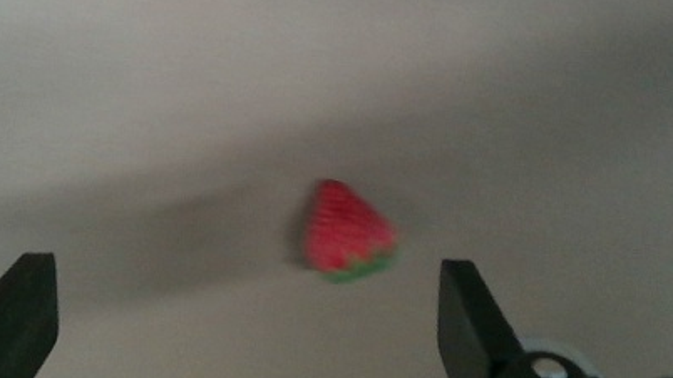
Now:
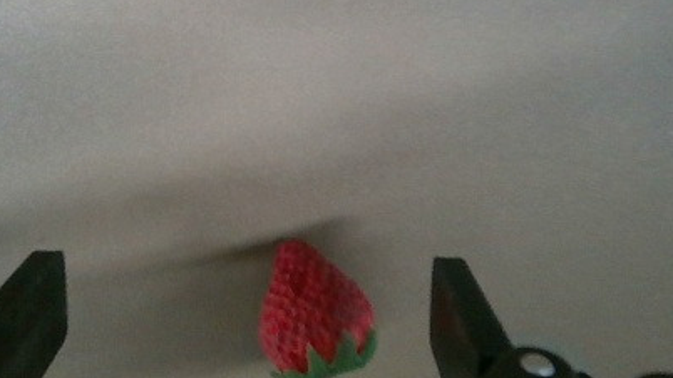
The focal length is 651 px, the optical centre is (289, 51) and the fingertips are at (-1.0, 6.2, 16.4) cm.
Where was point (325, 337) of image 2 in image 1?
[360, 247]
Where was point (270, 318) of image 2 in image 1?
[314, 232]
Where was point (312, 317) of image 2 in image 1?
[350, 232]
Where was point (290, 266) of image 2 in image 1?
[331, 197]
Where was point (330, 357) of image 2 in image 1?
[363, 261]
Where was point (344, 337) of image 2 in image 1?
[374, 248]
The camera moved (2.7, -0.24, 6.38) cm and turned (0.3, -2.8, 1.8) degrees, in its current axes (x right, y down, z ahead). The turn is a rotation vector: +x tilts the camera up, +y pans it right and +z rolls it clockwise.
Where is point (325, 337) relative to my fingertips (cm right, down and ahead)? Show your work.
In image 1: (360, 247)
Lens distortion: small
Corrected for the turn = (360, 247) rotated by (-0.3, 2.8, -1.8) degrees = (399, 249)
Parallax in y = 249 - 337 = -88 px
Pixels from centre = 249 - 51 = 198 px
Depth = (focal length · move down - pixels from centre · move ahead) / parallax = (651 · (-0.24) - 198 · 6.38) / (-88) = (-156.24 - 1263.24) / (-88) = -1419.48 / (-88) = 16.1 cm
Right of the camera = (x - centre x) · depth / focal length = (325 - 289) · 16.1 / 651 = 0.9 cm
Down from the camera = (y - centre y) · depth / focal length = (337 - 51) · 16.1 / 651 = 7.1 cm
From the fingertips = (right, down, depth) - fingertips = (0.9, 7.1, 16.1) - (-1.0, 6.2, 16.4) = (1.9, 0.9, -0.3) cm
If I closed now, would that point be between the fingertips? yes
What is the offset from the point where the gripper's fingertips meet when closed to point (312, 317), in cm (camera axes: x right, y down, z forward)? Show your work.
In image 1: (350, 232)
Lens distortion: small
Corrected for the turn = (350, 232) rotated by (-0.3, 2.8, -1.8) degrees = (388, 234)
Parallax in y = 234 - 317 = -83 px
Pixels from centre = 234 - 51 = 183 px
Depth = (focal length · move down - pixels from centre · move ahead) / parallax = (651 · (-0.24) - 183 · 6.38) / (-83) = (-156.24 - 1167.54) / (-83) = -1323.78 / (-83) = 15.9 cm
Right of the camera = (x - centre x) · depth / focal length = (312 - 289) · 15.9 / 651 = 0.6 cm
Down from the camera = (y - centre y) · depth / focal length = (317 - 51) · 15.9 / 651 = 6.5 cm
From the fingertips = (right, down, depth) - fingertips = (0.6, 6.5, 15.9) - (-1.0, 6.2, 16.4) = (1.6, 0.3, -0.5) cm
If I closed now, would that point be between the fingertips? yes
